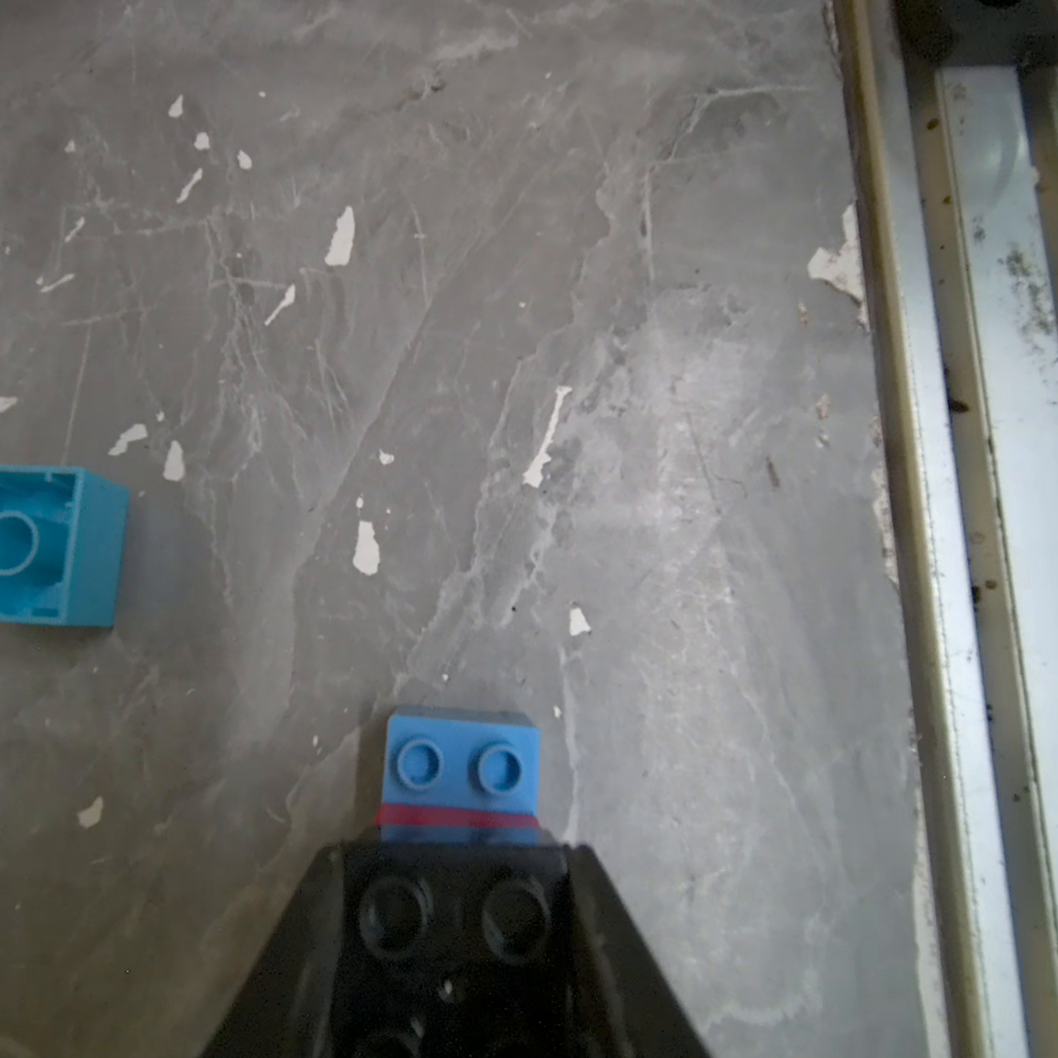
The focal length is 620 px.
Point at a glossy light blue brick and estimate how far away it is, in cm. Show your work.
Position in the image: (29, 525)
Endpoints: (20, 622), (29, 466)
Span in the image = √((29 - 20)² + (622 - 466)²) = 156 px
Actual span ≈ 3.2 cm
Depth = focal length × actual span / span in the image = 620 × 3.2 / 156 = 12.7 cm
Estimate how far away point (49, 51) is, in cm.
17.6
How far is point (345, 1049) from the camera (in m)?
0.073
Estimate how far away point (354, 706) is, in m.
0.145
